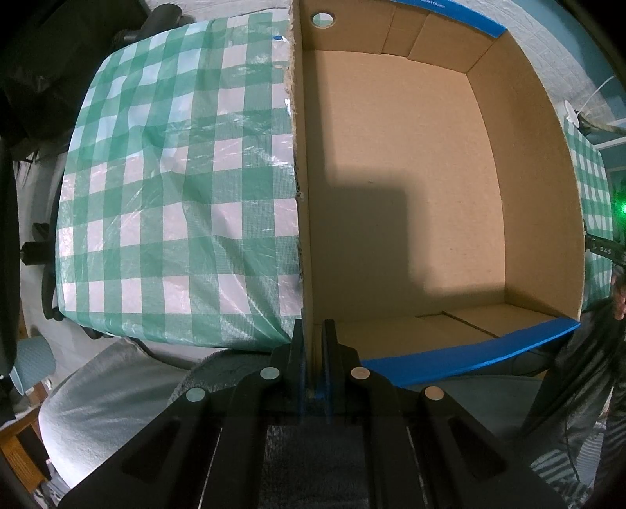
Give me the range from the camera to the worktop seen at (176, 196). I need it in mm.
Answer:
203 millimeters
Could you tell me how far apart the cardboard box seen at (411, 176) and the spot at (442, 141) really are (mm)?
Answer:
63 millimeters
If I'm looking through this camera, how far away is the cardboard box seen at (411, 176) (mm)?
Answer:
202 millimeters
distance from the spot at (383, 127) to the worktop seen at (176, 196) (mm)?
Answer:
213 millimeters
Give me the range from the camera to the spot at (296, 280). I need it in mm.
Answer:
209 millimeters
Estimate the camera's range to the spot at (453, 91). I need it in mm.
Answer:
197 millimeters
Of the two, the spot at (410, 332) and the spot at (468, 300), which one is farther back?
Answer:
the spot at (468, 300)
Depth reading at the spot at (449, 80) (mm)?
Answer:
196 millimeters
